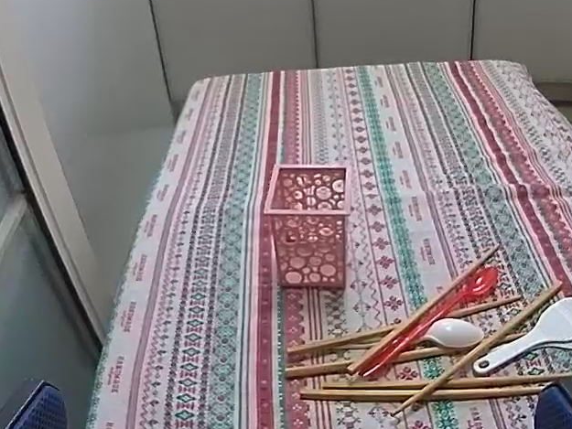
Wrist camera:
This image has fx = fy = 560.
To reach the horizontal middle of the picture, the chopstick at (486, 255) must slide left.
To reach the chopstick at (486, 255), the pink basket at (313, 247) would have to move horizontally in the image, toward the right.
If the robot picked up the pink basket at (313, 247), it would carry it to the white plastic spoon at (567, 326) by moving it to the right in the frame.
